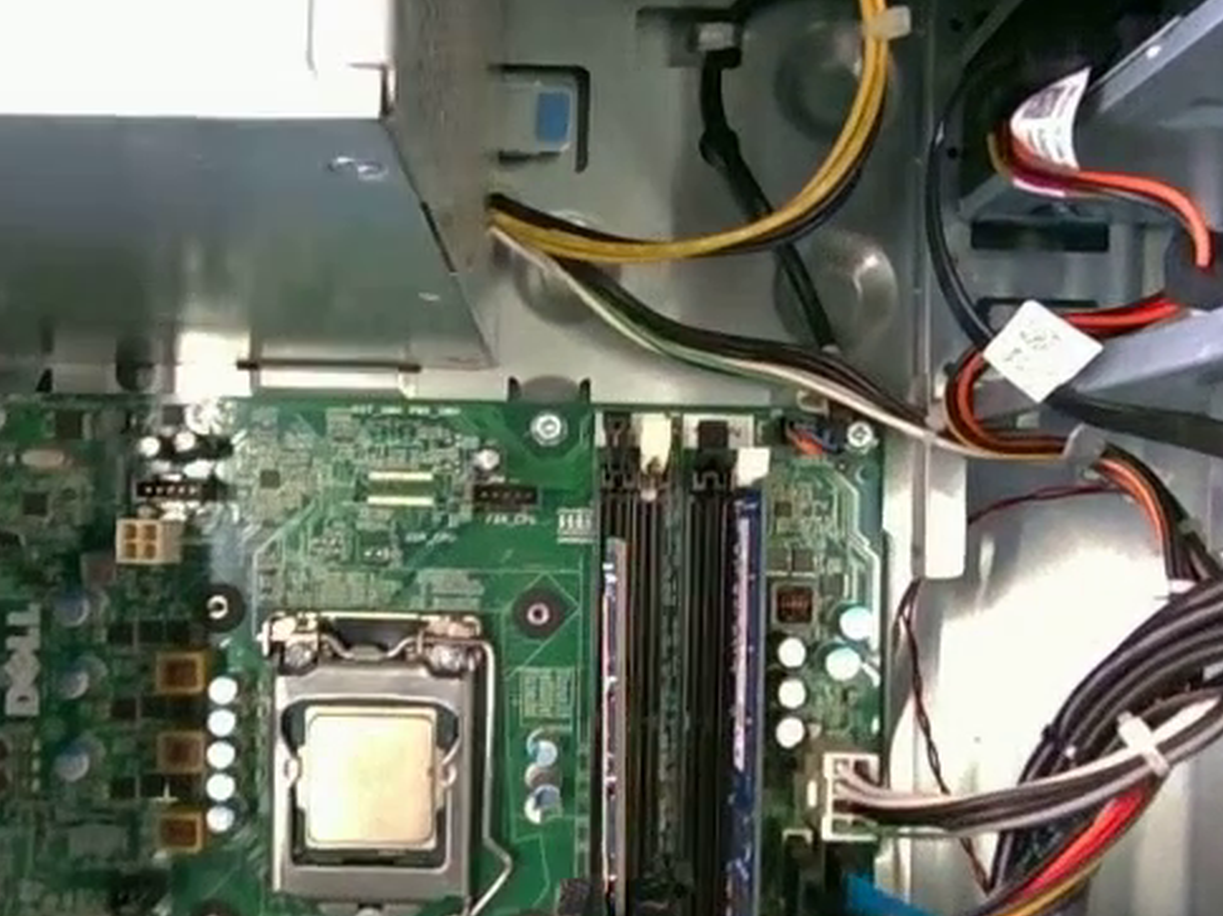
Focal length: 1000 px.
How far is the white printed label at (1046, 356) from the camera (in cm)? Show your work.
Actual size ≈ 1.3 cm
Opposite edges: (1009, 323), (1070, 377)
Apparent size = √((1070 - 1009)² + (377 - 323)²) = 81 px
Distance from the camera = focal length × actual size / apparent size = 1000 × 1.3 / 81 = 16.0 cm
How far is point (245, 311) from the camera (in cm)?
18.3
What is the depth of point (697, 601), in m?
0.228
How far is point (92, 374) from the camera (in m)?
0.244
